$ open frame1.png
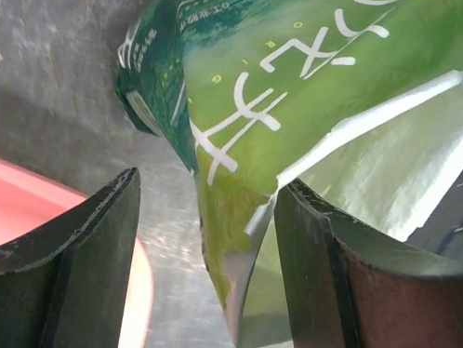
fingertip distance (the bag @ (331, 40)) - 7 cm
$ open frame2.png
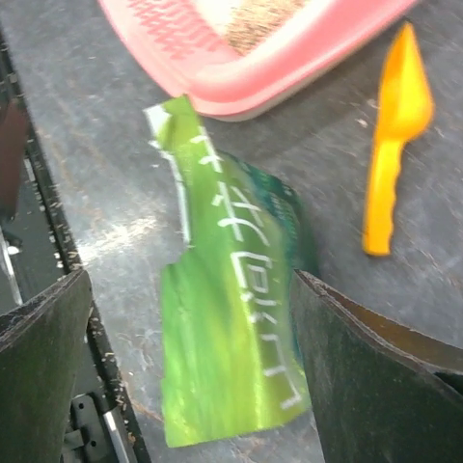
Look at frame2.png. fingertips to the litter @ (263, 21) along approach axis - 41 cm
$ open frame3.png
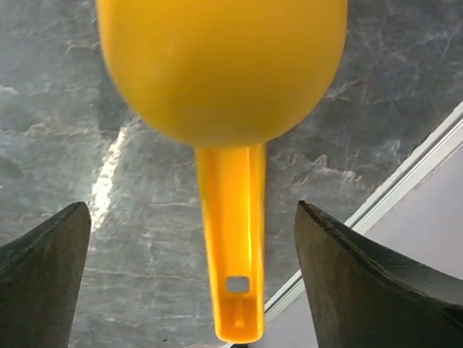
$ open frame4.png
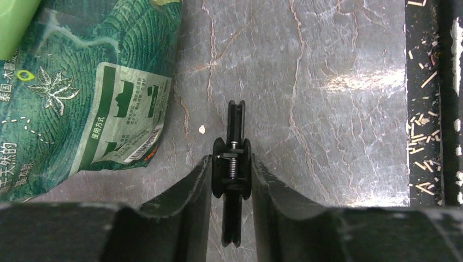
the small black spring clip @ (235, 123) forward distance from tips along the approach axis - 2 cm
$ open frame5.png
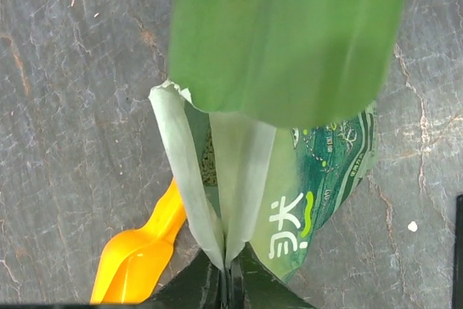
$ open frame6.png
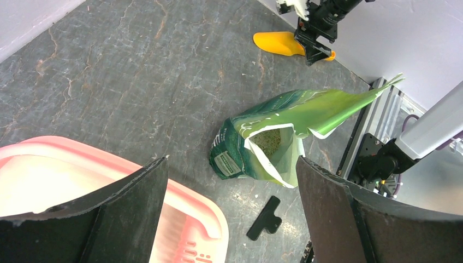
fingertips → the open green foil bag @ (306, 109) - 22 cm
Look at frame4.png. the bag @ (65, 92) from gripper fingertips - 10 cm
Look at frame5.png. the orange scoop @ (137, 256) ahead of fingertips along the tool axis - 7 cm
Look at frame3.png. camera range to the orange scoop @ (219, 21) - 8 cm
